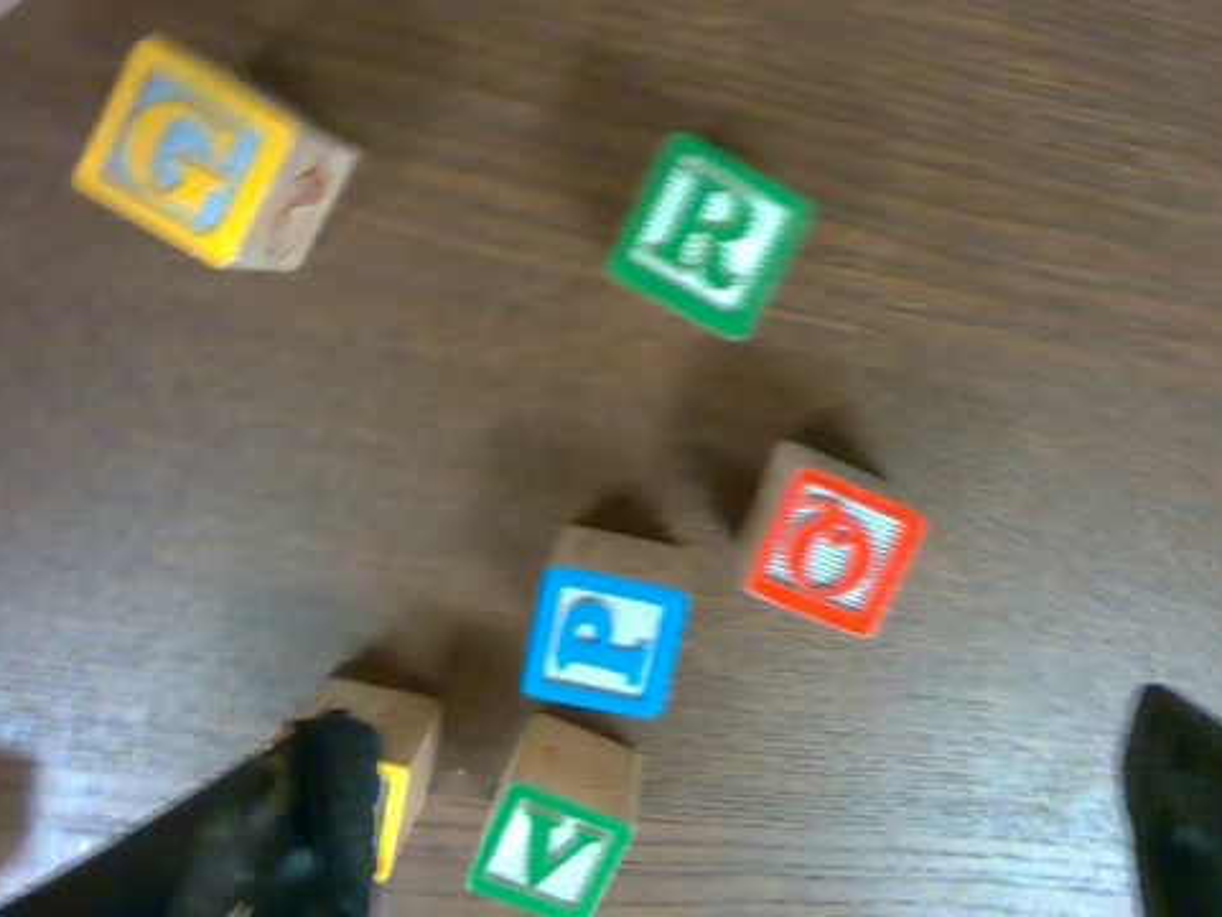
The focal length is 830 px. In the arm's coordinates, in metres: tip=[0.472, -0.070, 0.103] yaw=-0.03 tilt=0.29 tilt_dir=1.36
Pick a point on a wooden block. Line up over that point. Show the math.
Wooden block: at (833, 536)
Where the gripper would land: (695, 520)
Gap right in the image ≈ 0.028 m
Gap up in the image ≈ 0.005 m
Image right, in the arm's axes = (cos(yaw), sin(yaw)) = (cos(-0.03), sin(-0.03)) = (1.000, -0.030)
Image up, in the arm's axes = (-sin(yaw), cos(yaw)) = (0.030, 1.000)
Move = gap right · image right + gap up · image up = 0.028 · (1.000, -0.030) + 0.005 · (0.030, 1.000) = (0.028, 0.004) m
Target = tip + move = (0.472, -0.070) + (0.028, 0.004) = (0.500, -0.066) m
Distance to move = √(0.028² + 0.004²) = 0.028 m
Lined up already (within 0.02 m)? 0.028 ≥ 0.02, so no
